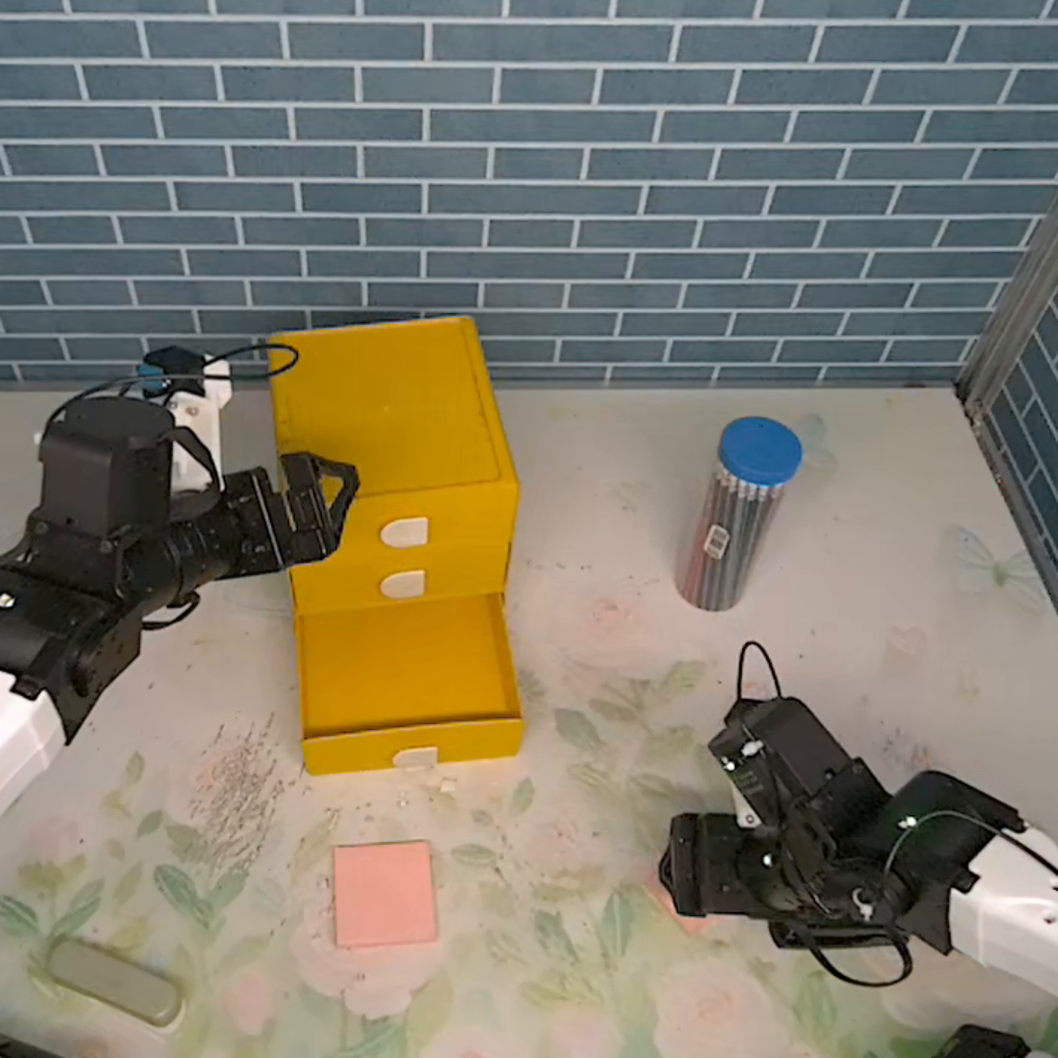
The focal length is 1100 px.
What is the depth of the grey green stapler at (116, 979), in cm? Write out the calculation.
Opposite edges: (50, 954), (183, 1004)
True span ≈ 11.1 cm
Span in the image = √((183 − 50)² + (1004 − 954)²) = 142 px
Distance from the camera = focal length × true span / span in the image = 1100 × 11.1 / 142 = 86.0 cm
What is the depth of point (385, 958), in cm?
84.9
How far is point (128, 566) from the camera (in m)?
0.571
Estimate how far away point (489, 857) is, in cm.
89.8
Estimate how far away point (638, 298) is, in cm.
118.0
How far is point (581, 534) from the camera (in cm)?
109.4
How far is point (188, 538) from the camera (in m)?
0.634
